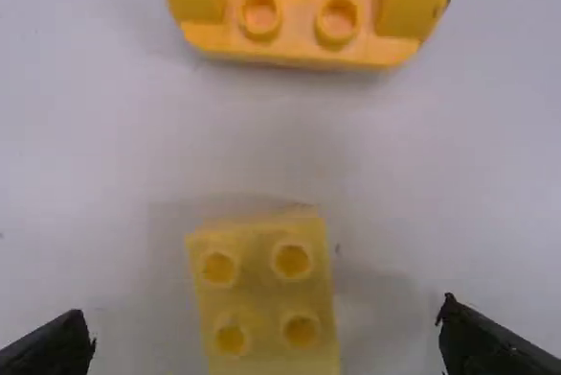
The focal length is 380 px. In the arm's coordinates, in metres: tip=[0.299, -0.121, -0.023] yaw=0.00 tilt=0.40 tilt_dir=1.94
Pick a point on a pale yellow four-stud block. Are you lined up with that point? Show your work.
Pale yellow four-stud block: pixel (263, 292)
Where the gripper would land: (264, 326)
Gap right in the picture ≈ 0.001 m
Gap up in the picture ≈ 0.012 m
Picture right, in the arm's axes = (cos(yaw), sin(yaw)) = (cos(0.00), sin(0.00)) = (1.000, 0.000)
Picture up, in the arm's axes = (-sin(yaw), cos(yaw)) = (0.000, 1.000)
Move = gap right · picture right + gap up · picture up = 0.001 · (1.000, 0.000) + 0.012 · (0.000, 1.000) = (0.001, 0.012) m
Target = tip + move = (0.299, -0.121) + (0.001, 0.012) = (0.300, -0.109) m
Length of the move = √(0.001² + 0.012²) = 0.012 m
Lined up (within 0.02 m)? 0.012 < 0.02, so yes
